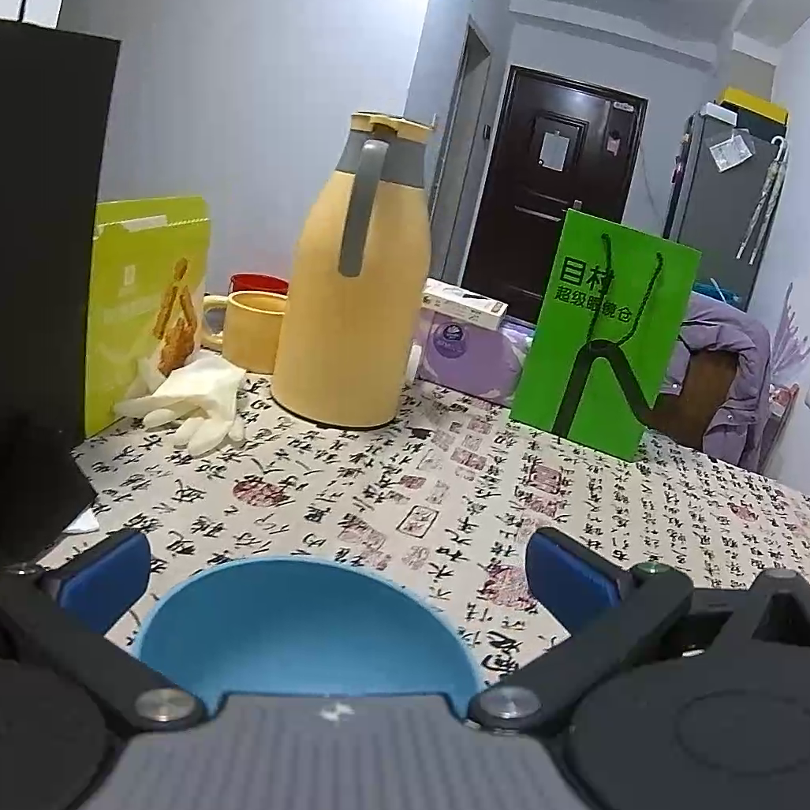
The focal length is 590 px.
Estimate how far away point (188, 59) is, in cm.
301.5
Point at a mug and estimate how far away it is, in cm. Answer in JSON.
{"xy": [252, 329], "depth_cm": 67.8}
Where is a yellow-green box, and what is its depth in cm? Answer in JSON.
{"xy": [150, 305], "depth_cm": 52.2}
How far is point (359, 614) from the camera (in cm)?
28.5
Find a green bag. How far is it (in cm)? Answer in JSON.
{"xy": [603, 345], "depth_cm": 65.0}
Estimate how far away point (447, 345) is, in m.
0.751
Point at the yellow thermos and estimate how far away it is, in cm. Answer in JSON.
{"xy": [355, 289], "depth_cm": 54.6}
